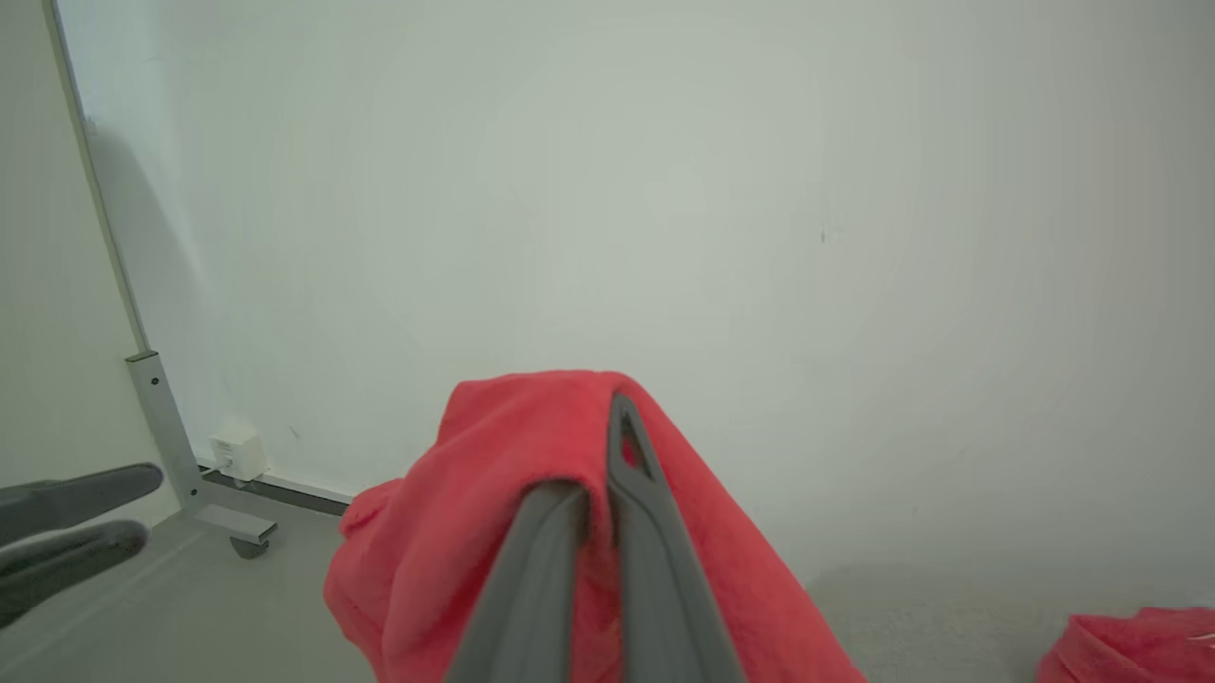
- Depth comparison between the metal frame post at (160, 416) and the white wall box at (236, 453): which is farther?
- Farther: the white wall box
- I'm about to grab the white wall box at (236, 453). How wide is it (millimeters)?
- It's about 97 millimeters across.
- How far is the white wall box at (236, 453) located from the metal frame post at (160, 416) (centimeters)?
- 17.0 centimeters
